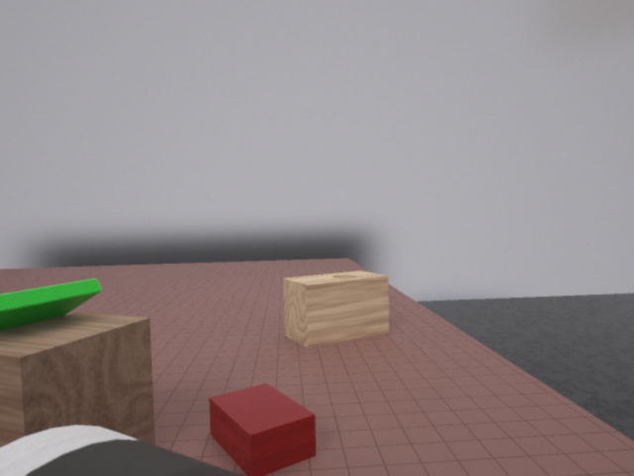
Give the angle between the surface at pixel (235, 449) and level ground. Approx. 90°
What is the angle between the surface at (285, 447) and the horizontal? Approx. 90°
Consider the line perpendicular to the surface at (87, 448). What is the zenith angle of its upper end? Approx. 7°
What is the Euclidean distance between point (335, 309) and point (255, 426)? Approx. 18.1 cm
